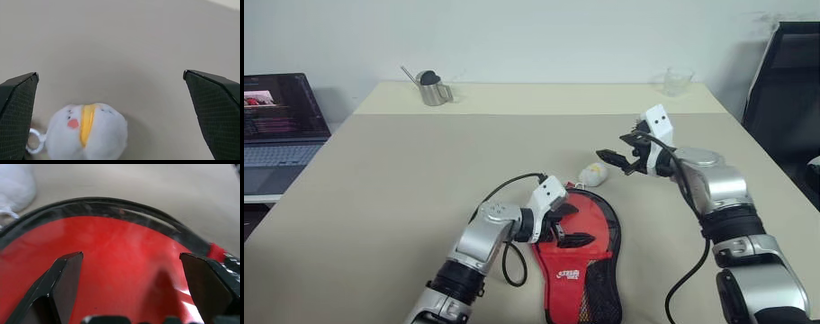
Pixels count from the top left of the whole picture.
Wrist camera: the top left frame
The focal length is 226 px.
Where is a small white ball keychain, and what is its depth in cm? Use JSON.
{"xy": [87, 134], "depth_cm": 16.5}
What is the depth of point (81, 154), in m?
0.16
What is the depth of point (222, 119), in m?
0.08
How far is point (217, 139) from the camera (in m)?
0.08
